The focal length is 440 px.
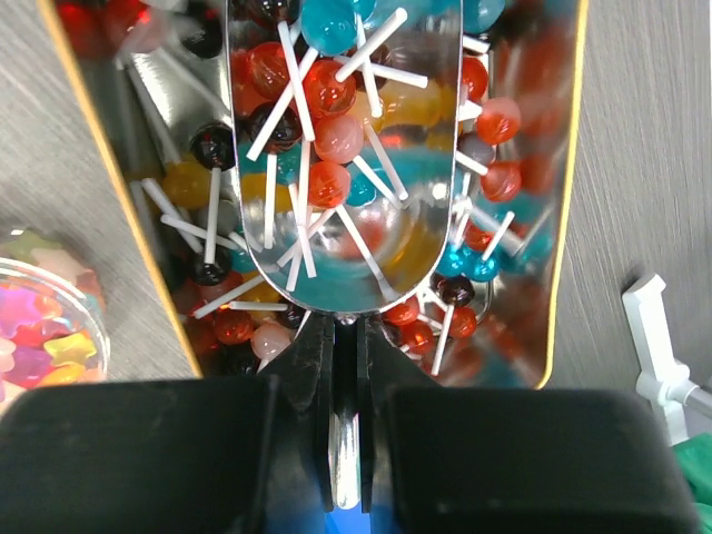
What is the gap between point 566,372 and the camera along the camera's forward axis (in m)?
0.437

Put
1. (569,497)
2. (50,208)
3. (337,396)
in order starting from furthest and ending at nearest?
1. (50,208)
2. (337,396)
3. (569,497)

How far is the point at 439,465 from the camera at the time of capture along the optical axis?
3.3 cm

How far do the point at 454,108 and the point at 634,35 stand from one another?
30.0 cm

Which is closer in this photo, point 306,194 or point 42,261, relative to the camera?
point 306,194

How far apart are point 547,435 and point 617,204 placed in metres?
0.417

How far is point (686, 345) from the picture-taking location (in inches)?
21.42

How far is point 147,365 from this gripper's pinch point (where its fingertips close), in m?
0.150

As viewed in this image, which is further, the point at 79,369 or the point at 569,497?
the point at 79,369

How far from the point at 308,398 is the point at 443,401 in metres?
0.042

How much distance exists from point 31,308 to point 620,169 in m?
0.416

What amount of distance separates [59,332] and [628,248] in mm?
450

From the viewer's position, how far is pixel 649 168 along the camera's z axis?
0.384 m

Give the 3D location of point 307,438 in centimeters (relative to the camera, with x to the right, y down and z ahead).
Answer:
(-0.8, 2.6, 6.7)

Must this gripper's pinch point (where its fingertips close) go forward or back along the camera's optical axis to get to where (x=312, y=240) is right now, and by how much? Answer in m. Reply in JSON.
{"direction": "back", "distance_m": 0.020}

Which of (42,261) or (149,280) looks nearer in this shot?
(42,261)

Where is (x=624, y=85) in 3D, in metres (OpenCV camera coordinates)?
(0.207, -0.141, 0.334)

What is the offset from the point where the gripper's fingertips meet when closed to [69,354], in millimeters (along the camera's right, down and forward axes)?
(-126, 21, 44)

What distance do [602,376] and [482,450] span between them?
0.524 metres

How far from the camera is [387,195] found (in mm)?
129

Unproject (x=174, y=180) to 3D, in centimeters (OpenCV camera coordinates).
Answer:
(-5.6, -2.6, 13.3)

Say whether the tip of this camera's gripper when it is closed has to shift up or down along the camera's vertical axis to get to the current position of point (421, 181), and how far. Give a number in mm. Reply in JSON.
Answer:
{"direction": "up", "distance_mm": 43}

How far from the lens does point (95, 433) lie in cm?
3.2

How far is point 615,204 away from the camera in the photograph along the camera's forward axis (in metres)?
0.380

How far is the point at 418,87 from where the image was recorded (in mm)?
120

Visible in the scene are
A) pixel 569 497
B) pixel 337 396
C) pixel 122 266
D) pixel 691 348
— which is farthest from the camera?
pixel 691 348

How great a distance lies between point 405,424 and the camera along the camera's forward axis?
4.0 centimetres
